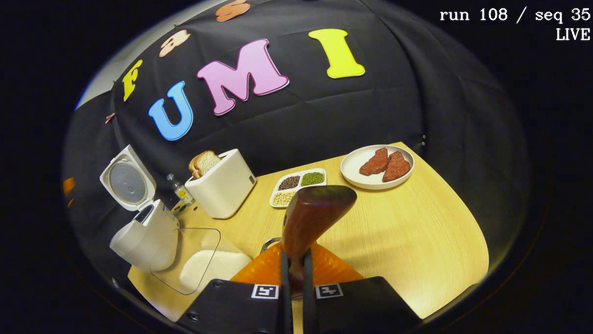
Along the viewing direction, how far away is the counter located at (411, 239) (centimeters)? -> 17.3cm
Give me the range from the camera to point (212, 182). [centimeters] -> 38.7cm
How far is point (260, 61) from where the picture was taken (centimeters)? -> 48.2cm
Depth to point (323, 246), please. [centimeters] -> 23.8cm
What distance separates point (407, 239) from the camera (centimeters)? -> 17.7cm
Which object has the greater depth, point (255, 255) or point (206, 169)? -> Point (206, 169)
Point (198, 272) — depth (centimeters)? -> 22.6cm
